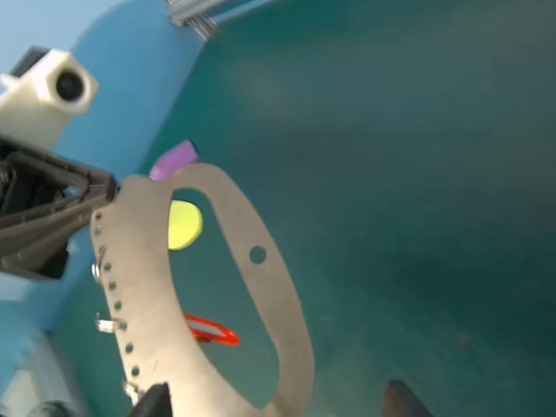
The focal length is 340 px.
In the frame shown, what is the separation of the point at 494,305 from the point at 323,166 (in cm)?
21.1

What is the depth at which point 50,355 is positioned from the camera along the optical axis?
0.601 m

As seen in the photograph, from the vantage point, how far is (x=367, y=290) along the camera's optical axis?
11.59 inches

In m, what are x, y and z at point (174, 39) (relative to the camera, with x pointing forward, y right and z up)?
(0.775, -0.238, 0.367)

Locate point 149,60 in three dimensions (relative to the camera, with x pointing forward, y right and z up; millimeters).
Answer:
(744, -286, 308)

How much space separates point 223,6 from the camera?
732 mm

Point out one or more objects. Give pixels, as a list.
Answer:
- keyring (147, 295)

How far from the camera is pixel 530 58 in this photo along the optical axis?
294 mm

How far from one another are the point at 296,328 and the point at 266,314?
0.045 feet

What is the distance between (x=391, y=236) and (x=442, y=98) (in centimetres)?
13.9

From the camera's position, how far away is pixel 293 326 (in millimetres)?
140

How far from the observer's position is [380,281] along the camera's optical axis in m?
0.290

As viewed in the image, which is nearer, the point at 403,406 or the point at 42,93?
the point at 403,406

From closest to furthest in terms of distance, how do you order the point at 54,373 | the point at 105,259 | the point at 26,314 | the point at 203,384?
the point at 203,384, the point at 105,259, the point at 54,373, the point at 26,314

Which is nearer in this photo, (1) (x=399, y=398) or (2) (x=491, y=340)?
(1) (x=399, y=398)

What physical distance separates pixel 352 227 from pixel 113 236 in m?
0.224

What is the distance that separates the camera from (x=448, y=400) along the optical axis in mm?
228

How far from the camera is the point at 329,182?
374mm
